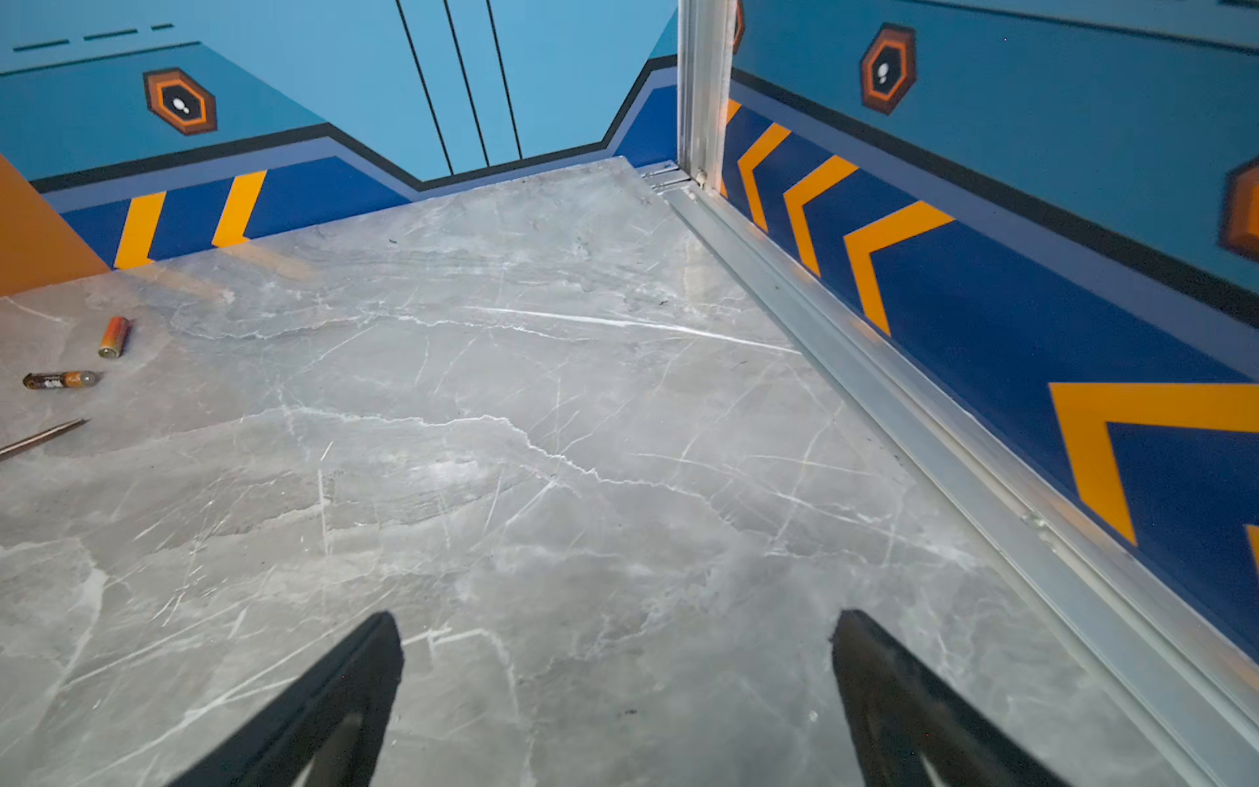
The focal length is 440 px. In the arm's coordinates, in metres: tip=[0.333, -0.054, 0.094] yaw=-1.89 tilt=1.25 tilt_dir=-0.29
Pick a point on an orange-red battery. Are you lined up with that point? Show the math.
Orange-red battery: pixel (115, 334)
Going straight down, the gripper lands at: (631, 717)
Error right in the picture ≈ -0.373 m
Error up in the picture ≈ 0.223 m
Picture right, in the arm's axes = (cos(yaw), sin(yaw)) = (cos(-1.89), sin(-1.89)) = (-0.314, -0.949)
Picture up, in the arm's axes = (-sin(yaw), cos(yaw)) = (0.949, -0.314)
Move = error right × picture right + error up × picture up = -0.373 × (-0.314, -0.949) + 0.223 × (0.949, -0.314) = (0.329, 0.284) m
New position = tip + move = (0.333, -0.054) + (0.329, 0.284) = (0.662, 0.230) m
Length of the move = √(0.329² + 0.284²) = 0.435 m
Lined up (within 0.02 m)? 0.435 ≥ 0.02, so no
